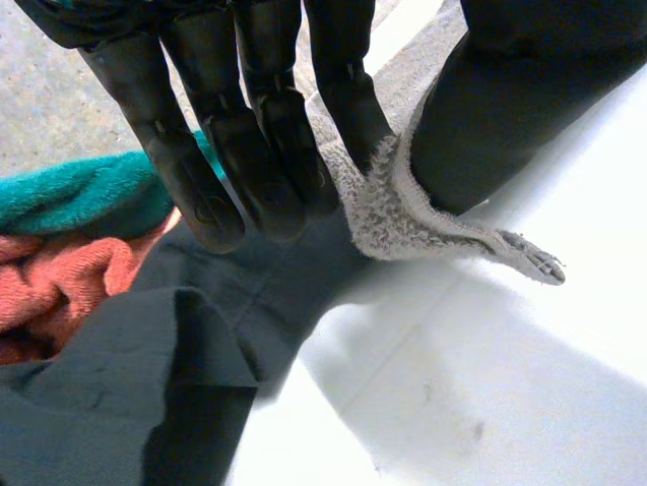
what is distance between the spot at pixel 21,156 and the spot at pixel 289,358
In centimeters, please. Roughly is fine.

55 centimeters

how far behind the spot at pixel 583,289, depth-wise, is the spot at pixel 95,300, in centimeters? Roughly is fine.

12 centimeters

The spot at pixel 612,227 and the spot at pixel 21,156: which of them is farther from the lens?

the spot at pixel 21,156

Tell me the distance from the viewpoint to the spot at pixel 585,249. In centimeters, please. Roughly is fine.

15 centimeters

need distance the spot at pixel 95,300 to the spot at pixel 450,309
In centimeters, please. Roughly is fine.

23 centimeters

